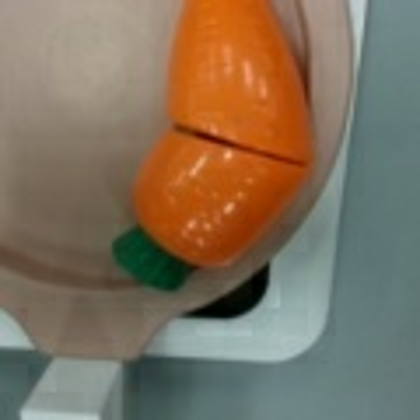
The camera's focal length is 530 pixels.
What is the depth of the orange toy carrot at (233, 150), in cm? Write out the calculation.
Physical size ≈ 3.0 cm
Edge pixels: (174, 133), (305, 171)
Size in pixels = sqrt((305 - 174)^2 + (171 - 133)^2) = 136 px
Distance from the camera = focal length * physical size / size in pixels = 530 * 3.0 / 136 = 11.7 cm
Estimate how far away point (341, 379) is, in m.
0.210
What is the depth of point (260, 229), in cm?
12.4
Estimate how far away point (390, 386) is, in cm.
21.1
